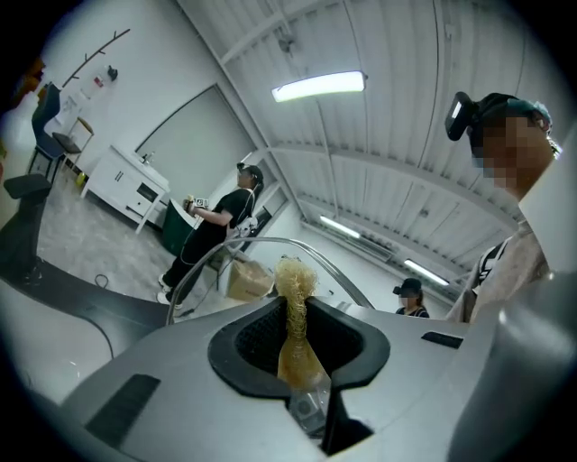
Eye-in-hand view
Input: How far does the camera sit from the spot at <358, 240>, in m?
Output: 3.860 m
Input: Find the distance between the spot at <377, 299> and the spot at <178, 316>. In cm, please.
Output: 446.7 cm
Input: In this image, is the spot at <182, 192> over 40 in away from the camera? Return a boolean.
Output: true
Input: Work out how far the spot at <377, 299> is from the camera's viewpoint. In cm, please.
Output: 338.6 cm
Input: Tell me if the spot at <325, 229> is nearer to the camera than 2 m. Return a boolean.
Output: false
